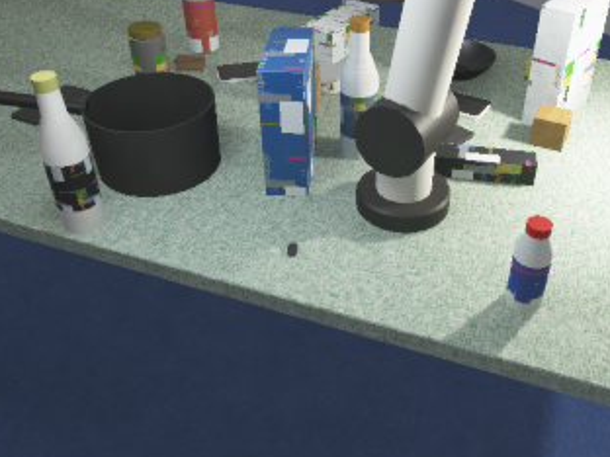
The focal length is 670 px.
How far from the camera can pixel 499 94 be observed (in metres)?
1.280

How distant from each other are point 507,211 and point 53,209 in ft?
2.215

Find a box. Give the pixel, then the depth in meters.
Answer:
[566,47], 1.067 meters

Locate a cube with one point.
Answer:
[550,127]

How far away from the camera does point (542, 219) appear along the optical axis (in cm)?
76.9

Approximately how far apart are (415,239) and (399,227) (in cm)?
2.8

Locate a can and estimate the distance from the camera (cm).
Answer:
(200, 22), 141.3 cm

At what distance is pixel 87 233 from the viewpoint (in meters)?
0.979

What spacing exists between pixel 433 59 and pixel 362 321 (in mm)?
332

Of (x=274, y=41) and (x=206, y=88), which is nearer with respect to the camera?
(x=274, y=41)

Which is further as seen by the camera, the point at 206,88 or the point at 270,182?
the point at 206,88

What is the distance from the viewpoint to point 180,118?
1.173m

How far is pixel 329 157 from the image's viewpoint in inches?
44.11

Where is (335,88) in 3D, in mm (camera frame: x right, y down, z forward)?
(59, -270, 1285)

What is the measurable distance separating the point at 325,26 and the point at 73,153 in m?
0.680

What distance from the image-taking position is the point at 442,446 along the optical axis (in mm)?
1521

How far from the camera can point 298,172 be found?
1008 mm

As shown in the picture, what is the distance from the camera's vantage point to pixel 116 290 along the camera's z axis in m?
1.972

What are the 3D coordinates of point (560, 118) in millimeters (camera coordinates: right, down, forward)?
(426, -185, 1092)
